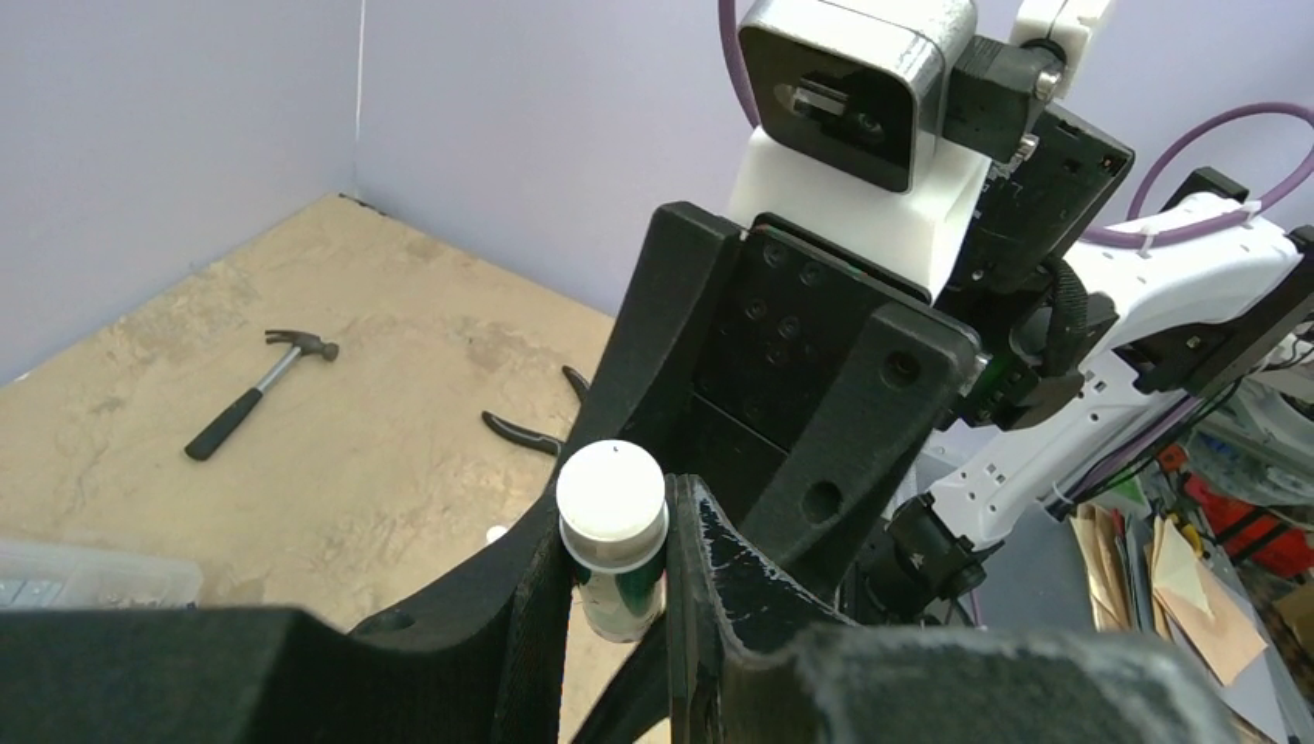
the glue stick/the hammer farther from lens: hammer
